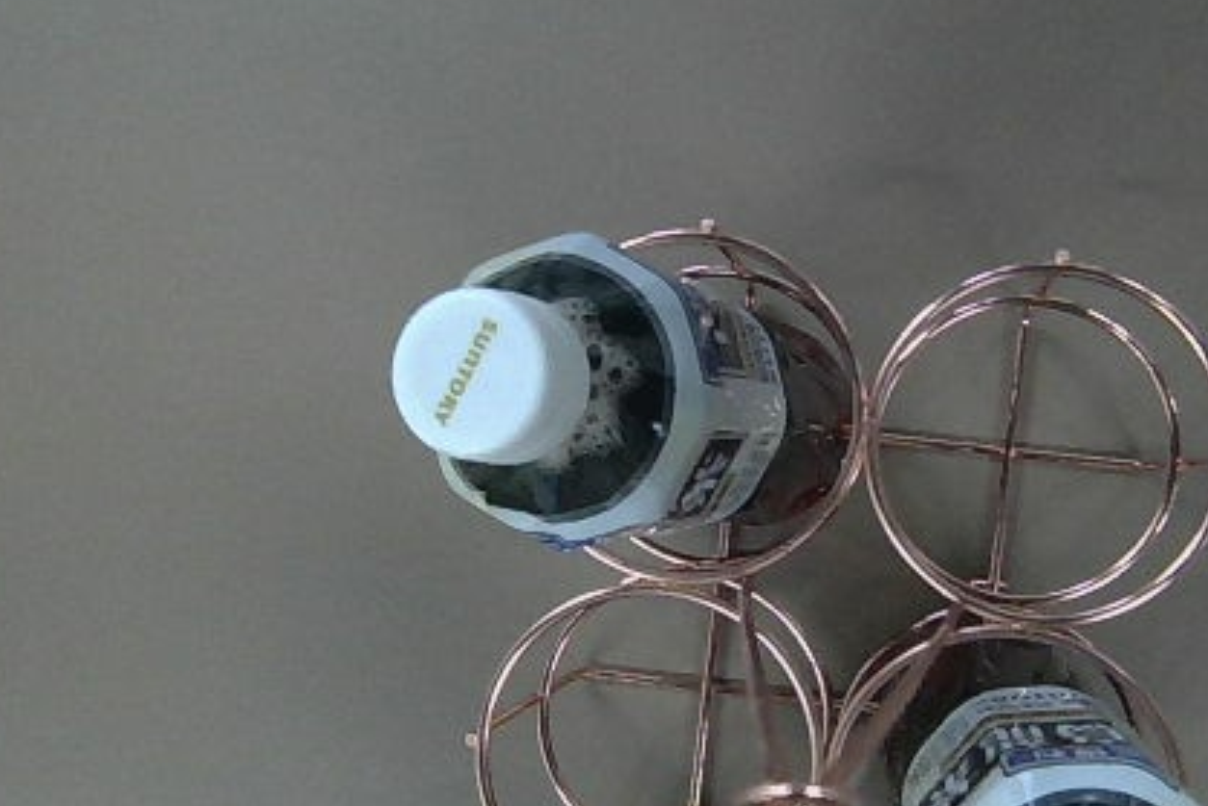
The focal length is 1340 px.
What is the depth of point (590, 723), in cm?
44.6
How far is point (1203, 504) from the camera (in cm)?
42.3
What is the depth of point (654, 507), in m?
0.271
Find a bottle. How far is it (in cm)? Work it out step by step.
Pixel: (593, 400)
Endpoints: (556, 545), (673, 281)
Span in the image = √((673 - 556)² + (545 - 281)²) = 289 px
Real span ≈ 5.8 cm
Depth = focal length × real span / span in the image = 1340 × 5.8 / 289 = 26.9 cm
